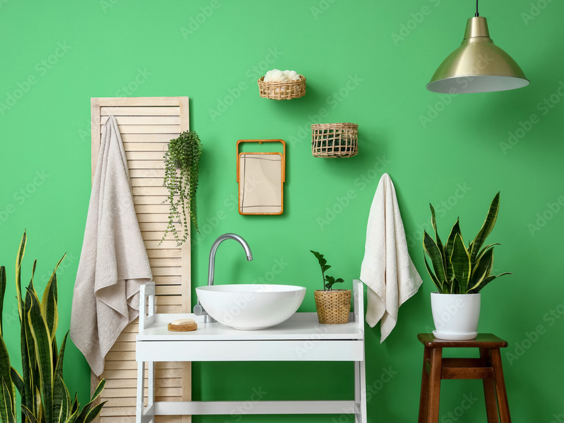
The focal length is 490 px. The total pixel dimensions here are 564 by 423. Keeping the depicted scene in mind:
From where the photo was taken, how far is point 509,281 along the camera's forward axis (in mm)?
2149

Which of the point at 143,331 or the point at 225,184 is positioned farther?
the point at 225,184

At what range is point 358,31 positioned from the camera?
2186 millimetres

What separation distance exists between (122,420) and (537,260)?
1.96m

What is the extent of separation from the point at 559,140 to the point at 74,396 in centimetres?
243

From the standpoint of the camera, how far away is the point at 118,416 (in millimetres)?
2144

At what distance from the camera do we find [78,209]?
7.21ft

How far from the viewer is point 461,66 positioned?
171 centimetres

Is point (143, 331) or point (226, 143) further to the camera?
point (226, 143)

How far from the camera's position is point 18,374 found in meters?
1.91

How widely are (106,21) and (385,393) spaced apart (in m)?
2.09

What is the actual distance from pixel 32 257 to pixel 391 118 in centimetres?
174

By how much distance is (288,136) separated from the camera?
7.16 ft

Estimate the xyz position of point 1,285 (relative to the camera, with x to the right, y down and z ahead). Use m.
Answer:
(-1.05, 0.28, 1.82)

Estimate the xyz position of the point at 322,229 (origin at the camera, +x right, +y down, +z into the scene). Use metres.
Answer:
(0.18, 0.08, 2.17)

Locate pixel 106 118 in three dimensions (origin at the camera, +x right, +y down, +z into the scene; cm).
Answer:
(-79, -42, 219)

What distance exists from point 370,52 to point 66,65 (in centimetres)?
138

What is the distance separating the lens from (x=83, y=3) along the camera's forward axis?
2208 millimetres

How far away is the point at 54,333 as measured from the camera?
1910mm

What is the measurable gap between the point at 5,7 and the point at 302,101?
142cm
